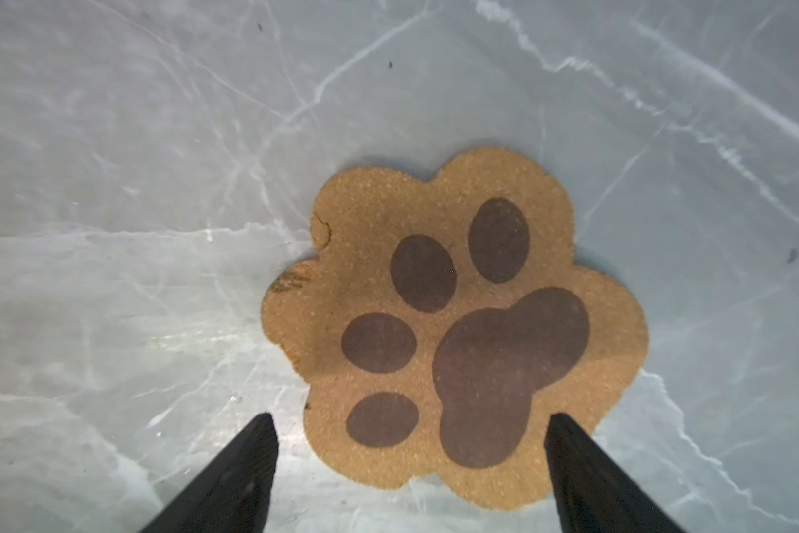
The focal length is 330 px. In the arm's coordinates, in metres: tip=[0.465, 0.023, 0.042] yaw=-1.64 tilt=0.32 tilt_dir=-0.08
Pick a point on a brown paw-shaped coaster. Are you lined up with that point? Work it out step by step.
Brown paw-shaped coaster: pixel (446, 331)
Where the gripper would land: (413, 386)
Offset right in the image ≈ 0.012 m
Offset up in the image ≈ 0.019 m
Image right, in the arm's axes = (cos(yaw), sin(yaw)) = (cos(-1.64), sin(-1.64)) = (-0.069, -0.998)
Image up, in the arm's axes = (-sin(yaw), cos(yaw)) = (0.998, -0.069)
Move = offset right × image right + offset up × image up = 0.012 × (-0.069, -0.998) + 0.019 × (0.998, -0.069) = (0.018, -0.013) m
New position = tip + move = (0.465, 0.023) + (0.018, -0.013) = (0.483, 0.010) m
Length of the move = √(0.018² + (-0.013)²) = 0.022 m
Lined up (within 0.02 m)? 0.022 ≥ 0.02, so no
